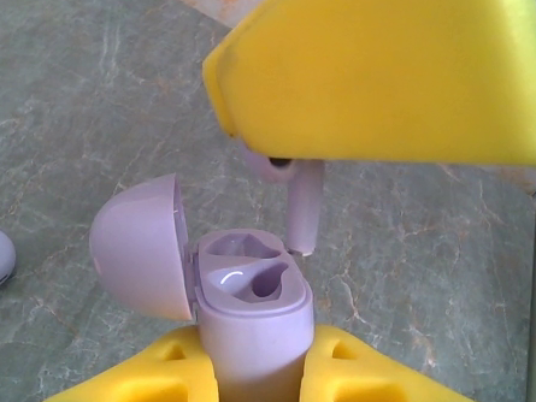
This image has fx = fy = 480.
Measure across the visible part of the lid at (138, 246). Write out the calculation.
Real size ~ 2.2 cm
Opposite edges: (134, 187), (143, 313)
Apparent size = sqrt((143 - 134)**2 + (313 - 187)**2) = 126 px
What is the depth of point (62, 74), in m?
0.489
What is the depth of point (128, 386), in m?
0.068
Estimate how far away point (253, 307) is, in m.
0.076
